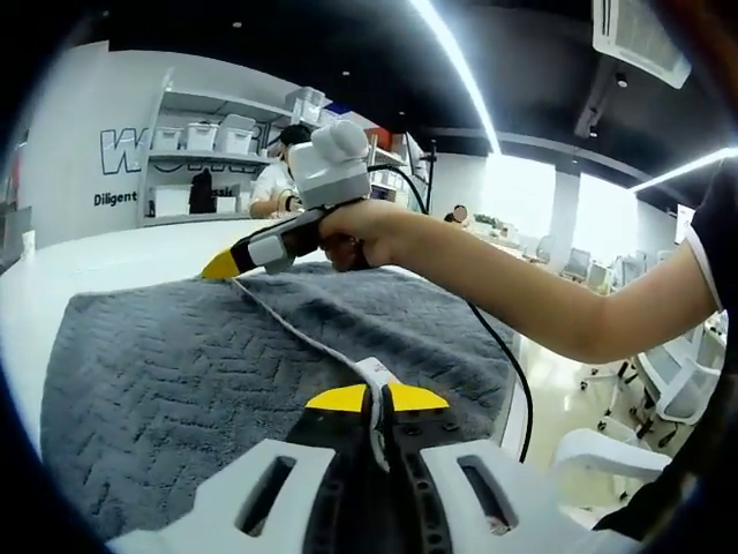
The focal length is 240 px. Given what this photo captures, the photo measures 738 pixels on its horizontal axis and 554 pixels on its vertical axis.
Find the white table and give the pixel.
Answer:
(105, 260)

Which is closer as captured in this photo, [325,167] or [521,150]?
[325,167]

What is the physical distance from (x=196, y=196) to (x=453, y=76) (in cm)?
344.1

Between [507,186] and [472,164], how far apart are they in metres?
0.99

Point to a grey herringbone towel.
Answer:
(173,382)

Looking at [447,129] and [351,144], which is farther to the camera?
[447,129]

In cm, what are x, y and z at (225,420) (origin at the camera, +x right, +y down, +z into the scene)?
(-7.7, 7.4, 9.3)

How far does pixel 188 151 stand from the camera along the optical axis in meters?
1.40

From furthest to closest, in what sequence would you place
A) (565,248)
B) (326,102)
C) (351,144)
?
(565,248) > (326,102) > (351,144)

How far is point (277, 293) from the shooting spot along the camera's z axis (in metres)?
0.25

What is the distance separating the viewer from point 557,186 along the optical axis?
3.86 m

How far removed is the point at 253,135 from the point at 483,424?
3320mm

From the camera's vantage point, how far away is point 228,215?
2.07 meters

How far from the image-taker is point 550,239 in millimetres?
3955

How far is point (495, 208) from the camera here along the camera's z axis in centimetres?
478.1

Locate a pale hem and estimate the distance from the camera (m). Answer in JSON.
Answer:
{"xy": [293, 329], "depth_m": 0.188}

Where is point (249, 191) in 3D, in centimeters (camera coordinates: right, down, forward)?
(-139.8, -97.5, 238.1)

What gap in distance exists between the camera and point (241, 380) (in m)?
0.13

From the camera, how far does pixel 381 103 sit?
339.1 cm

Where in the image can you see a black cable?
(513, 358)
